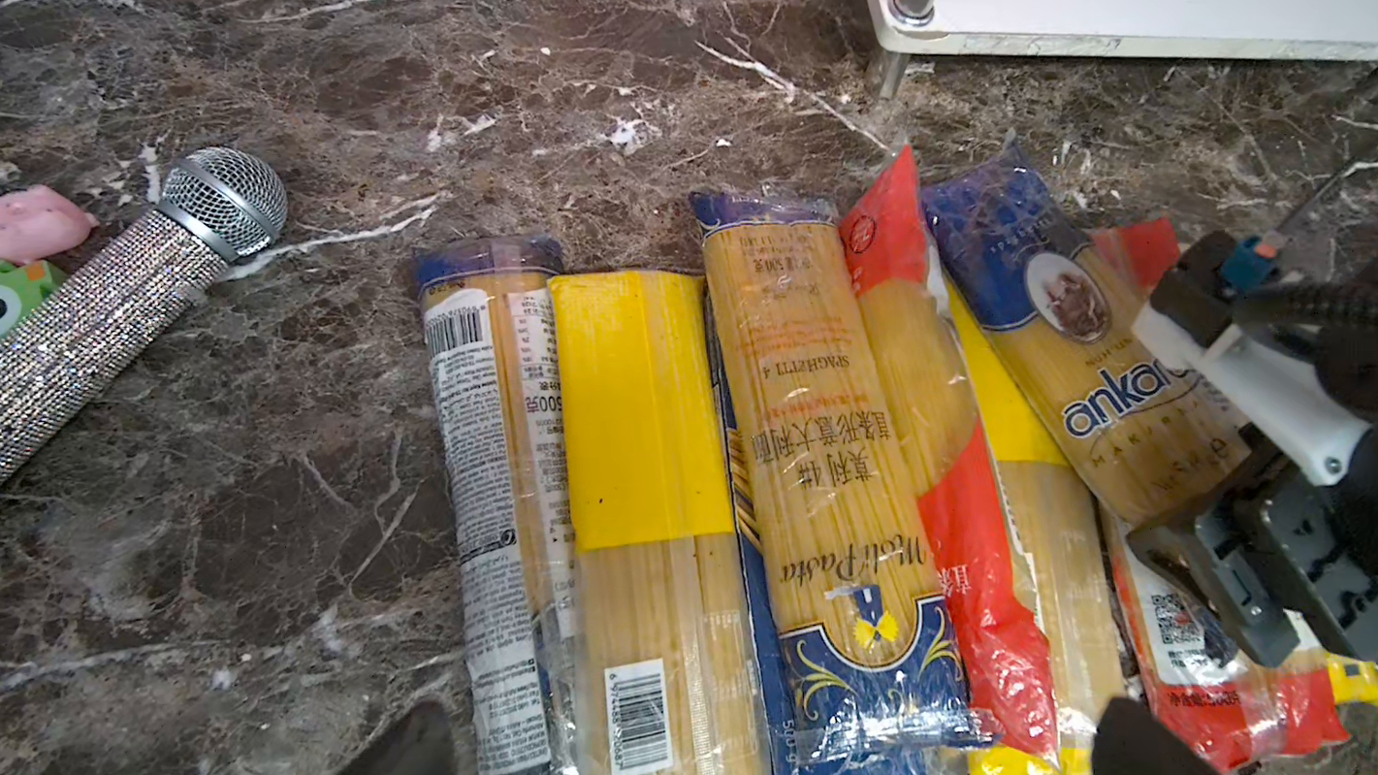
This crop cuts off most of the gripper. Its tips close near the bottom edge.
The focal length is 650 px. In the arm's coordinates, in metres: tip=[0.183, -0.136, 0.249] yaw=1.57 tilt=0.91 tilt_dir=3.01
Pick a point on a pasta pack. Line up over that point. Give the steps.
Pasta pack: at (854, 589)
Where the gripper would land: (678, 707)
Error right in the picture ≈ 0.071 m
Error up in the picture ≈ 0.043 m
Picture right, in the arm's axes = (cos(yaw), sin(yaw)) = (cos(1.57), sin(1.57)) = (0.001, 1.000)
Picture up, in the arm's axes = (-sin(yaw), cos(yaw)) = (-1.000, 0.001)
Move = error right · picture right + error up · picture up = 0.071 · (0.001, 1.000) + 0.043 · (-1.000, 0.001) = (-0.043, 0.071) m
Goal = tip + move = (0.183, -0.136) + (-0.043, 0.071) = (0.140, -0.065) m
Length of the move = √((-0.043)² + 0.071²) = 0.083 m
Lined up already (within 0.02 m)? 0.083 ≥ 0.02, so no
